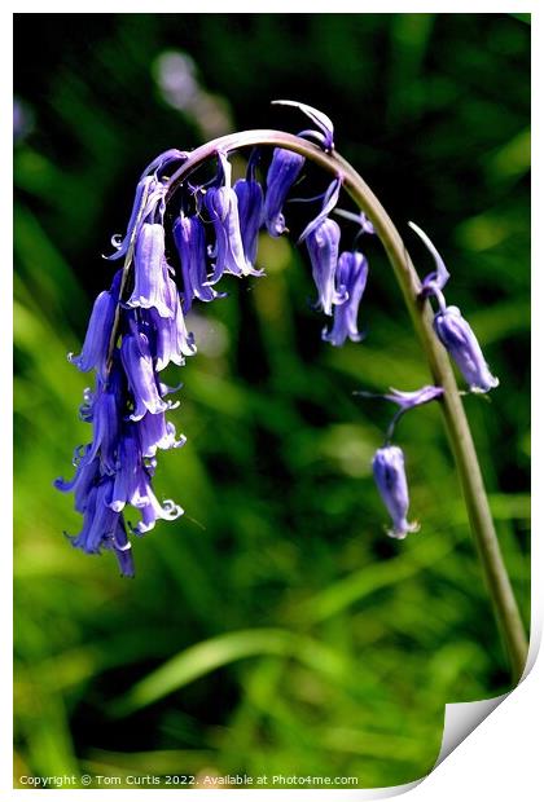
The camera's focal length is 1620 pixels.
Q1. How long is the drooping bluebell floret at (455,327) physically?
a: 0.08m
b: 0.02m
c: 0.04m
d: 0.17m
A1. c

Q2. What's the distance to the curved flower stalk at (232,249) from the camera position?
a: 0.59m
b: 0.32m
c: 0.17m
A2. b

